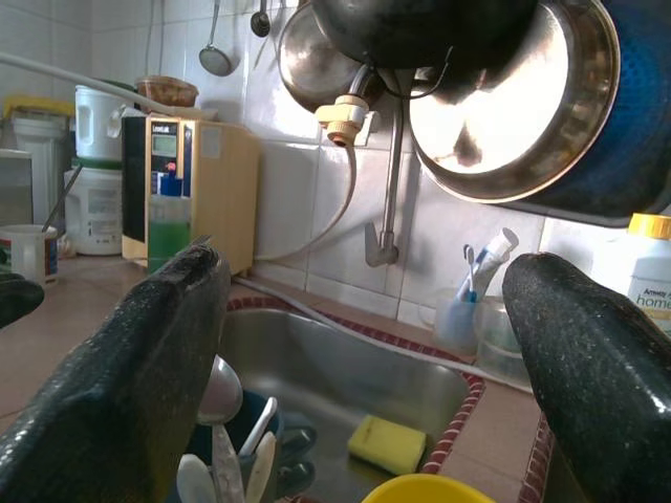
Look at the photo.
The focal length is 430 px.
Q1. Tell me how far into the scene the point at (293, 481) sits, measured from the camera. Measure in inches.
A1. around 10.4 inches

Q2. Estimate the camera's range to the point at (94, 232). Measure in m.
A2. around 0.861 metres

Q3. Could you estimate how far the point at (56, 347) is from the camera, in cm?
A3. around 49.6 centimetres

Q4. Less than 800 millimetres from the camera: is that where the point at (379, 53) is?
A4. yes

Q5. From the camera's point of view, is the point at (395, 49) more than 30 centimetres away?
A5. yes

